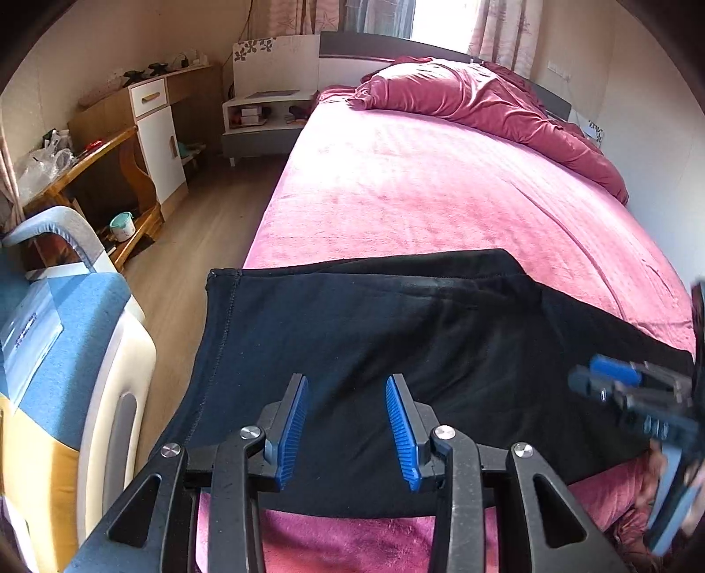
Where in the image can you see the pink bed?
(418,198)

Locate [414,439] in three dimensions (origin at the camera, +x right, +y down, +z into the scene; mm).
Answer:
(20, 40, 74)

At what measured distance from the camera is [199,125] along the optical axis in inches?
49.96

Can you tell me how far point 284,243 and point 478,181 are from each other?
0.353m

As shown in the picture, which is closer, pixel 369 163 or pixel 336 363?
pixel 336 363

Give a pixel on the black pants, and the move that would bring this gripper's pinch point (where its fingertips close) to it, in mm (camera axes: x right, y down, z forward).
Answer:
(374, 326), offset (19, -22, 55)

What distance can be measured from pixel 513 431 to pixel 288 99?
60.40 inches

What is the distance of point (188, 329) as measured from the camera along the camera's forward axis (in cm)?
66.7

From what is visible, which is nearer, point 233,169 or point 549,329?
point 549,329

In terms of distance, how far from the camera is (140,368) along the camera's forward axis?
44.9 cm

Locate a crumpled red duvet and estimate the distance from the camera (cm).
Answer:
[484,106], 70.0 cm

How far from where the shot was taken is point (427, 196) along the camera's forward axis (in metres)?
0.338

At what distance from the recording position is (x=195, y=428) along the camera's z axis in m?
0.142

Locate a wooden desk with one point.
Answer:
[110,146]

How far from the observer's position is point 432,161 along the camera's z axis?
17.00 inches

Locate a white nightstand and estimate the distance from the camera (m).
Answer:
(259, 118), 1.153 m

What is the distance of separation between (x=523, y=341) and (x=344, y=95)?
48.39 inches

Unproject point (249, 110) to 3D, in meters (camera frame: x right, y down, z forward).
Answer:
(-0.519, -1.048, 1.104)

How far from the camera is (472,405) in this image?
0.530ft

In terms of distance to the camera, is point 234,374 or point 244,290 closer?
point 234,374

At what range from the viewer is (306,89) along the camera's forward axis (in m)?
1.171

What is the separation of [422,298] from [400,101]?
0.875 metres
